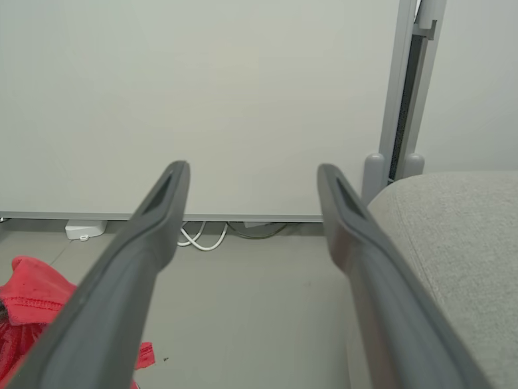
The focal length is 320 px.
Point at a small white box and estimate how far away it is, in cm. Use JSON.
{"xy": [83, 229], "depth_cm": 82.9}
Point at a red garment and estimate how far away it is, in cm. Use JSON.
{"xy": [30, 290], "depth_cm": 20.7}
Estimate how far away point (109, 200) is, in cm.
78.0
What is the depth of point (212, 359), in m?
0.549
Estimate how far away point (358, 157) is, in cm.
68.1
